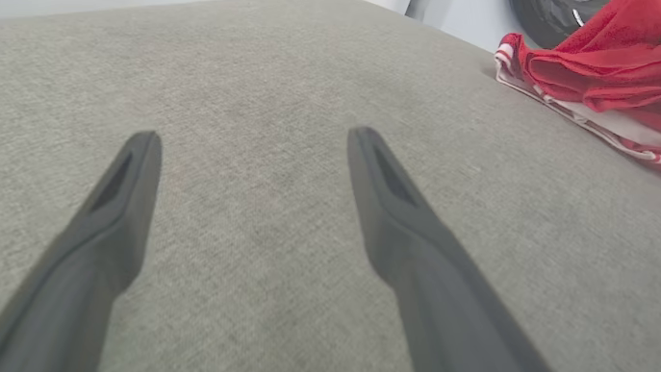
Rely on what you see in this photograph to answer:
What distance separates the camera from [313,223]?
200 mm

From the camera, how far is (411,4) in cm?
107.7

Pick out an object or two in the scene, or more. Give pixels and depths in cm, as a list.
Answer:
- garment (624,68): 33.9 cm

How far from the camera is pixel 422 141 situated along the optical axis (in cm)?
29.2

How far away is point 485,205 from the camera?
255mm

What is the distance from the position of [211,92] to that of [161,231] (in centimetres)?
11.7

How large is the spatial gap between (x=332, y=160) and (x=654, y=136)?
243 millimetres

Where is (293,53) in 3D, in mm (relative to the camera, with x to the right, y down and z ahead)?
(-27, -101, 350)

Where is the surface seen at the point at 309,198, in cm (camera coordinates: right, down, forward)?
(-1.0, 0.5, 21.2)

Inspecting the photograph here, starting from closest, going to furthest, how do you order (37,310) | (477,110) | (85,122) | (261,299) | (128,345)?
(37,310), (128,345), (261,299), (85,122), (477,110)

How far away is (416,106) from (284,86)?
95 mm

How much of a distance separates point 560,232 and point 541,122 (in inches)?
5.60

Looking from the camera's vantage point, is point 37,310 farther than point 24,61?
No

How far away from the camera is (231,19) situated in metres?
0.376

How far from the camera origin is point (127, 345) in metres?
0.136

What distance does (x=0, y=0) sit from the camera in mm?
420

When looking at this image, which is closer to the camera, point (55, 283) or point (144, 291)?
point (55, 283)

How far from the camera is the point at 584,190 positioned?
0.299 meters
